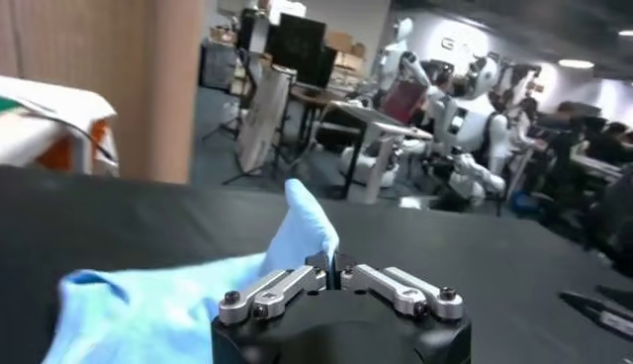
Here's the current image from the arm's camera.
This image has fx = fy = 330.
The spot at pixel [551, 32] or the spot at pixel [155, 98]: which one is farther away from the camera?
the spot at pixel [551, 32]
Distance between the spot at pixel [548, 155] and the spot at pixel [212, 201] please
(Unit: millimeters) Roughly is fine.
3264 mm
At what distance from the camera does the spot at pixel [548, 155] appear in millimeters? Roughly is fine.
2888 mm
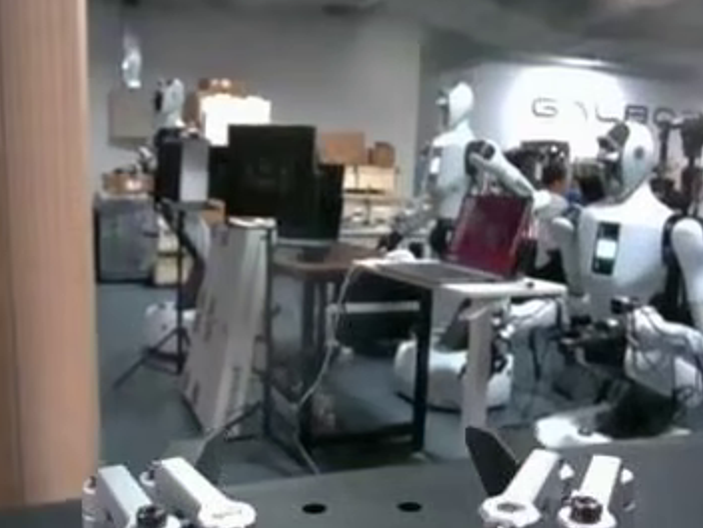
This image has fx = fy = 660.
The spot at pixel [240, 103] or the spot at pixel [378, 341]: which one is farther away from the camera?
the spot at pixel [240, 103]
Distance between the spot at pixel [164, 61] and the spot at pixel [378, 341] please
(Unit: millimeters) Roughly is fine.
4464 mm
At what distance from the camera does the spot at pixel [542, 305] appear in millimeters? Roughly is fine.
2241 mm
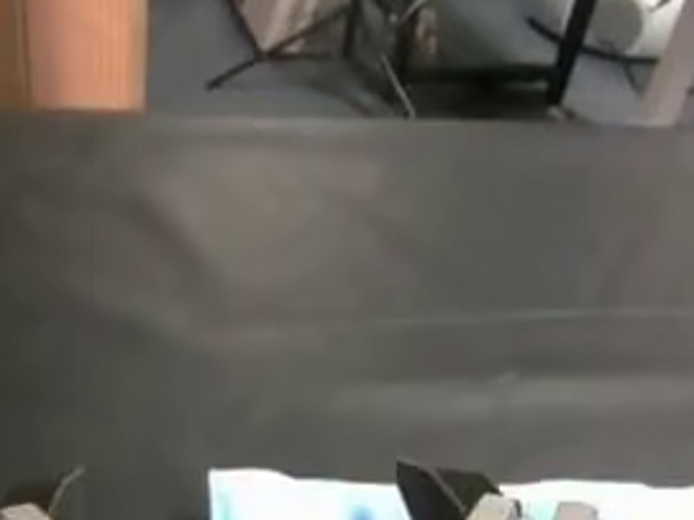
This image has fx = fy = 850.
The spot at pixel [108, 142] or the spot at pixel [267, 470]: which one is farther away from the camera?
the spot at pixel [108, 142]
Distance between the spot at pixel [242, 249] and the spot at pixel [83, 211] please
(Unit: millimeters) Roughly is fine.
69 mm
At what distance from the camera does the spot at pixel [449, 244] appear in millimeters? Roughly is fine.
366 mm
